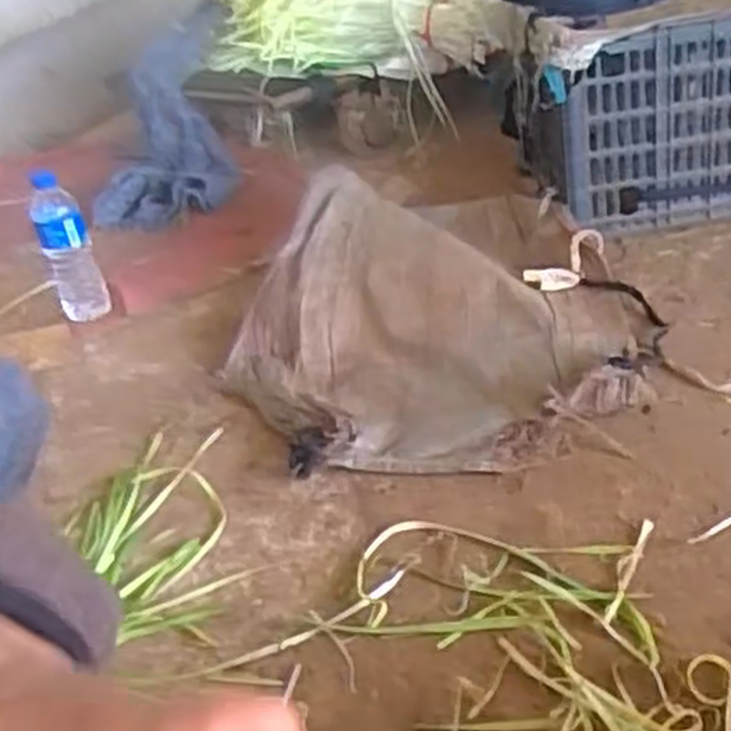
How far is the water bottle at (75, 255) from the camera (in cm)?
128.0
